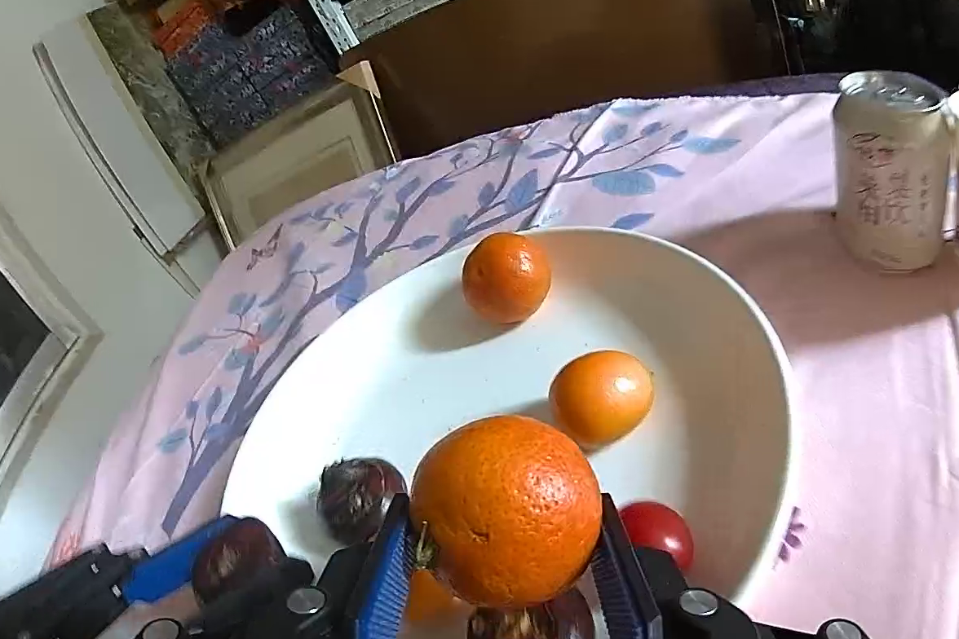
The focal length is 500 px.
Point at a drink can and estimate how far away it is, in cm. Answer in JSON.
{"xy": [888, 116], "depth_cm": 14.6}
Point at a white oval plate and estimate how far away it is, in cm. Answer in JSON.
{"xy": [408, 367], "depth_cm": 27.8}
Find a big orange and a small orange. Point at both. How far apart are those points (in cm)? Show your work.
Big orange: at (502, 495), depth ≈ 9.8 cm
Small orange: at (507, 271), depth ≈ 24.0 cm
Offset across the image ≈ 7.5 cm
Depth offset = 24.0 − 9.8 = 14.2 cm
Distance = √(offset across the image² + depth offset²) = √(7.5² + 14.2²) = 16.1 cm
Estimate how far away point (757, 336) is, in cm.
16.9
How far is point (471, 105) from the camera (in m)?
0.982
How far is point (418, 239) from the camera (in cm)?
39.2
